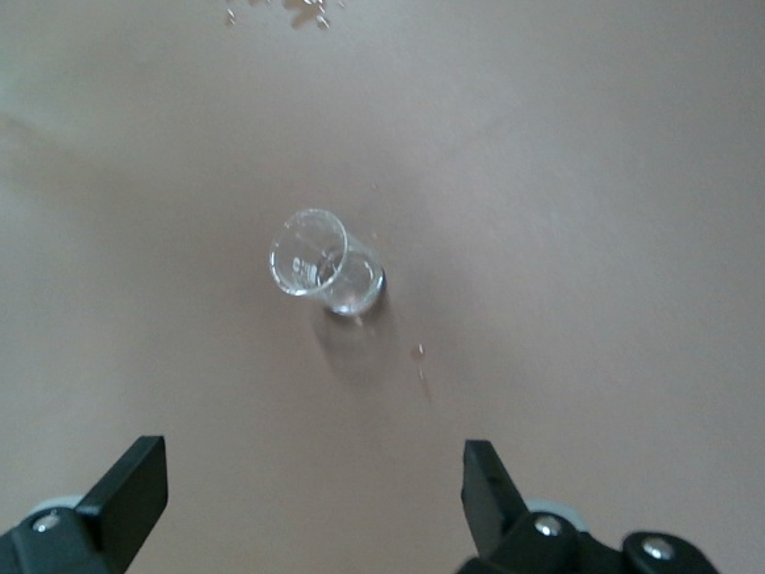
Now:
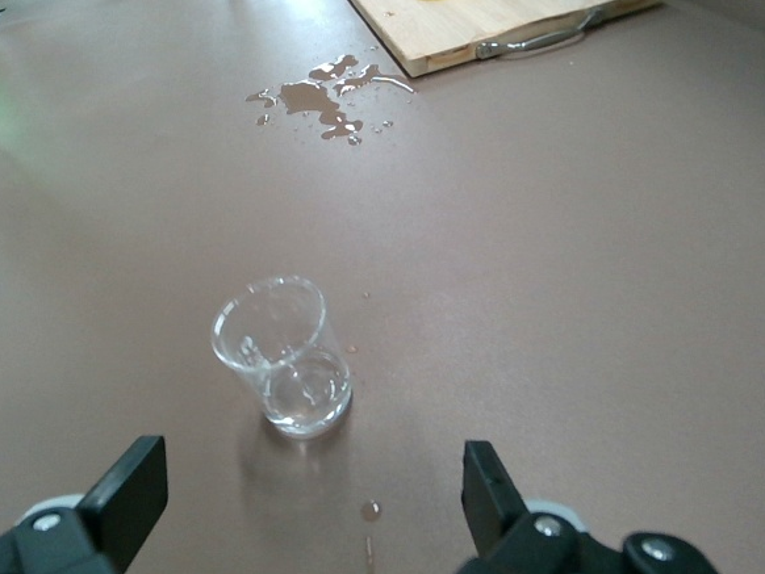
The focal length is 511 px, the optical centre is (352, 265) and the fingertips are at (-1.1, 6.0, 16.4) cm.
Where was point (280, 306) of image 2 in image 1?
[311, 230]
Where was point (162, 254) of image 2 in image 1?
[196, 188]
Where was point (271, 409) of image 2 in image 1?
[331, 303]
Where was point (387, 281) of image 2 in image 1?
[388, 169]
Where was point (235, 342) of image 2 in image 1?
[288, 267]
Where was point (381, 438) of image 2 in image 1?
[416, 302]
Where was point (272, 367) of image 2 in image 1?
[325, 285]
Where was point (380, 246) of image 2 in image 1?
[376, 135]
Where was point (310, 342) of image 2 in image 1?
[344, 254]
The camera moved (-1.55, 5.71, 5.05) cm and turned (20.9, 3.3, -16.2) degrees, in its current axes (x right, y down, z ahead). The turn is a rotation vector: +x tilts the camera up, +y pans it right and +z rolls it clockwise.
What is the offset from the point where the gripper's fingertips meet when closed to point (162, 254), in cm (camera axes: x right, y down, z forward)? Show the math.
In image 1: (196, 188)
Lens distortion: small
With the camera's turn undone = (196, 188) rotated by (-20.9, -3.3, 16.2) degrees = (166, 328)
Parallax in y = 328 - 254 = 74 px
Pixels from centre = 328 - 265 = 63 px
Depth = (focal length * move down - pixels from centre * move ahead) / parallax = (511 * 5.71 - 63 * 5.05) / 74 = (2917.81 - 318.15) / 74 = 2599.66 / 74 = 35.1 cm
Right of the camera: about -13.2 cm
Down from the camera: about -0.8 cm
From the fingertips = (right, down, depth) - fingertips = (-13.2, -0.8, 35.1) - (-1.1, 6.0, 16.4) = (-12.1, -6.8, 18.7) cm
Would closing now pinch that exact spot? no
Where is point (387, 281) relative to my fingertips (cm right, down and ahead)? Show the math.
In image 1: (388, 169)
Lens distortion: small
With the camera's turn undone = (388, 169) rotated by (-20.9, -3.3, 16.2) degrees = (357, 365)
Parallax in y = 365 - 281 = 84 px
Pixels from centre = 365 - 265 = 100 px
Depth = (focal length * move down - pixels from centre * move ahead) / parallax = (511 * 5.71 - 100 * 5.05) / 84 = (2917.81 - 505) / 84 = 2412.81 / 84 = 28.7 cm
Right of the camera = (x - centre x) * depth / focal length = (387 - 352) * 28.7 / 511 = 2.0 cm
Down from the camera = (y - centre y) * depth / focal length = (281 - 265) * 28.7 / 511 = 0.9 cm
From the fingertips = (right, down, depth) - fingertips = (2.0, 0.9, 28.7) - (-1.1, 6.0, 16.4) = (3.1, -5.1, 12.3) cm
Would closing now pinch that exact spot? no
